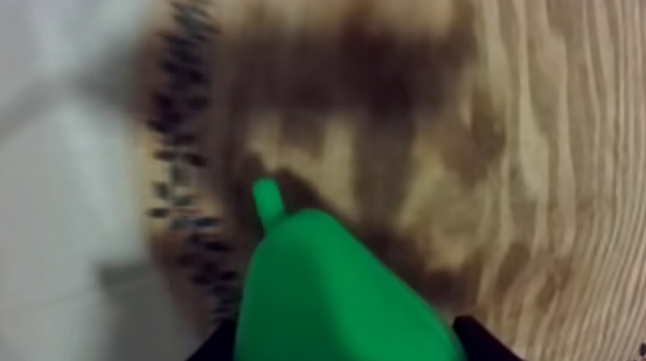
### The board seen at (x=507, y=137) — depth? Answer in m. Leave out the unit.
0.190

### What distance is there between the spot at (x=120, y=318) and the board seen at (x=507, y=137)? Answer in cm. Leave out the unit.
22.3

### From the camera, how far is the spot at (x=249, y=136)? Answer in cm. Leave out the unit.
19.8

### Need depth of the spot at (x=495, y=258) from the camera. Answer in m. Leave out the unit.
0.201

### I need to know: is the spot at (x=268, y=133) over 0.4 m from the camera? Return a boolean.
False

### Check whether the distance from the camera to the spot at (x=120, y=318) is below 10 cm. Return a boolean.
False

